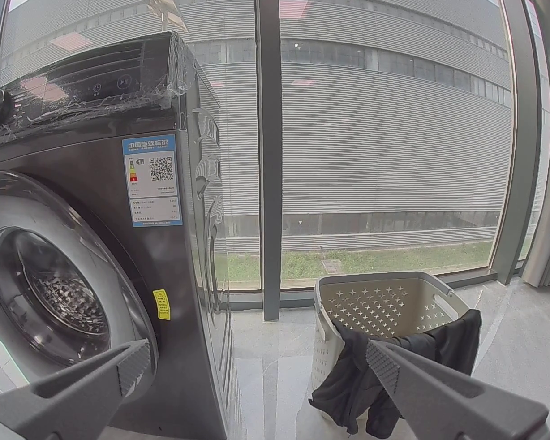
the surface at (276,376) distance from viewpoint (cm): 67
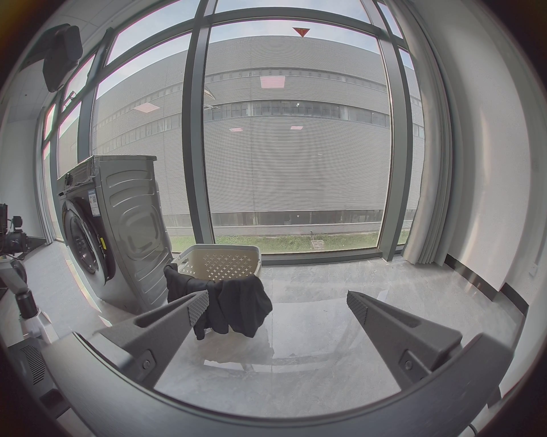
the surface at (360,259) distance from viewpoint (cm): 110
